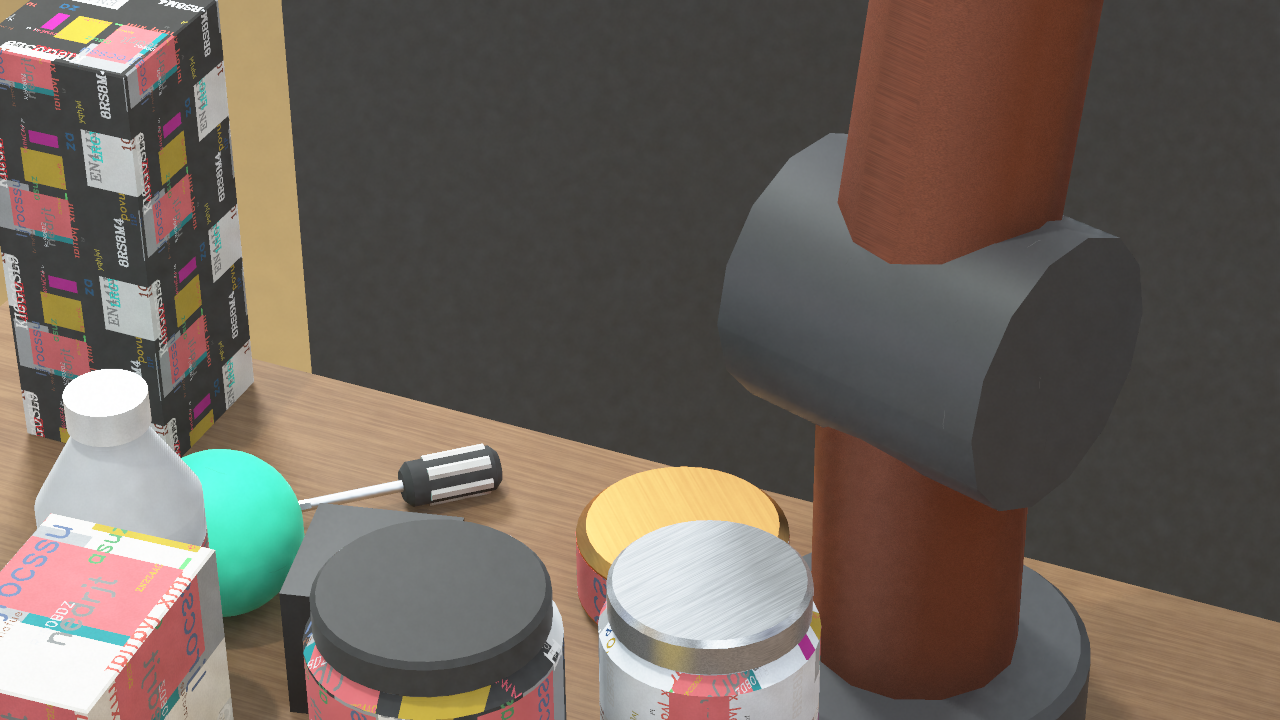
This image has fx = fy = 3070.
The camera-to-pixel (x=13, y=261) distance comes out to 1283mm.
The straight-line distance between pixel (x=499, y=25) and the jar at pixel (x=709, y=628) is 616mm.
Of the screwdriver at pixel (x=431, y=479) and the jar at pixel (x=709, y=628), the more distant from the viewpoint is the screwdriver.
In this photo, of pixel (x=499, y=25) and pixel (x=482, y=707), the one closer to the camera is pixel (x=482, y=707).
